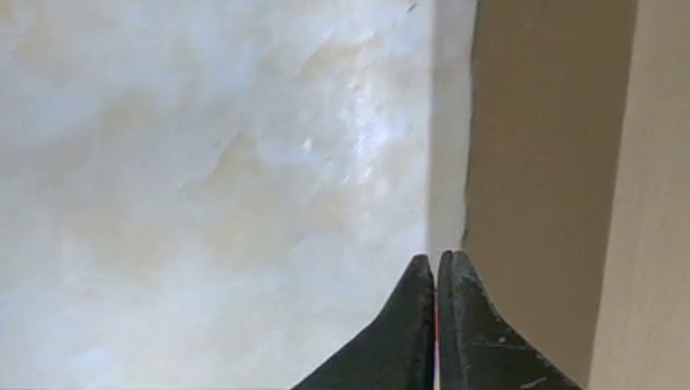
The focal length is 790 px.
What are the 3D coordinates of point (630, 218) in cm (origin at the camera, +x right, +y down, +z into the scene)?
(6.4, 0.5, 17.0)

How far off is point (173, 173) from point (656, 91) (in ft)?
0.35

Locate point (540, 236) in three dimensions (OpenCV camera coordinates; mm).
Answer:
(48, 10, 190)

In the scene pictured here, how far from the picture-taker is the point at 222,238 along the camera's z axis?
19.3 centimetres

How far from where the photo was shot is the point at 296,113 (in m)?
0.19

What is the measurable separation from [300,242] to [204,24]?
6.0 cm

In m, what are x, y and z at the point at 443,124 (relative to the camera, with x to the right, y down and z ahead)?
(0.026, -0.019, 0.204)

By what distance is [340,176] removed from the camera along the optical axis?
199 millimetres

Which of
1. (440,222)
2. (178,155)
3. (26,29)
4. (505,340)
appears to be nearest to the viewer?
(505,340)

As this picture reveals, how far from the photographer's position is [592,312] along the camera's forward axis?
17.8 cm

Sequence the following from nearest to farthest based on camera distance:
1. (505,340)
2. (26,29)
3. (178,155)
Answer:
1. (505,340)
2. (26,29)
3. (178,155)

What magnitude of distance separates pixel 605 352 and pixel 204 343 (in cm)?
9.8

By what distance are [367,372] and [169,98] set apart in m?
0.10

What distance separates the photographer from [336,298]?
0.21 m

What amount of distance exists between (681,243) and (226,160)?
109 mm

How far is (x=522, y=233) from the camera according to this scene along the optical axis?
19.6 centimetres

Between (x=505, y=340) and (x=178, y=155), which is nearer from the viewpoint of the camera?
(x=505, y=340)

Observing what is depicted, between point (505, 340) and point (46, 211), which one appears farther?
point (46, 211)

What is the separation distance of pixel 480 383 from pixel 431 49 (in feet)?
0.41

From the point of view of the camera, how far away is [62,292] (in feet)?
0.61

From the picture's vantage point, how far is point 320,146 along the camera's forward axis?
0.19 meters

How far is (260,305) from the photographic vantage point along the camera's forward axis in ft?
0.67

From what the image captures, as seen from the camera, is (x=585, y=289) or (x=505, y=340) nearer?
(x=505, y=340)
